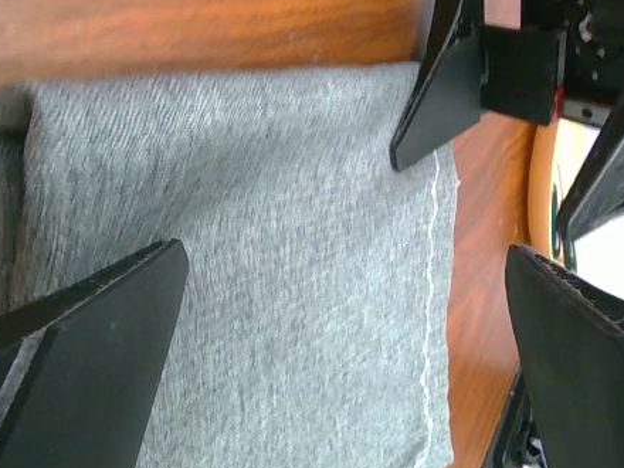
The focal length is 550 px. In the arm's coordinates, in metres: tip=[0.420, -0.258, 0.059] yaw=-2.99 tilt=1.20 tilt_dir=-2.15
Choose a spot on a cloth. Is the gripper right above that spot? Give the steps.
Cloth: pixel (302, 386)
Where the gripper would land: (223, 237)
Gap right in the image ≈ 0.043 m
Gap up in the image ≈ -0.066 m
Image right, in the arm's axes = (cos(yaw), sin(yaw)) = (cos(-2.99), sin(-2.99)) = (-0.989, -0.151)
Image up, in the arm's axes = (-sin(yaw), cos(yaw)) = (0.151, -0.989)
Move = gap right · image right + gap up · image up = 0.043 · (-0.989, -0.151) + (-0.066) · (0.151, -0.989) = (-0.052, 0.059) m
New position = tip + move = (0.420, -0.258) + (-0.052, 0.059) = (0.368, -0.199) m
Length of the move = √((-0.052)² + 0.059²) = 0.079 m
Lined up (within 0.02 m)? 0.079 ≥ 0.02, so no
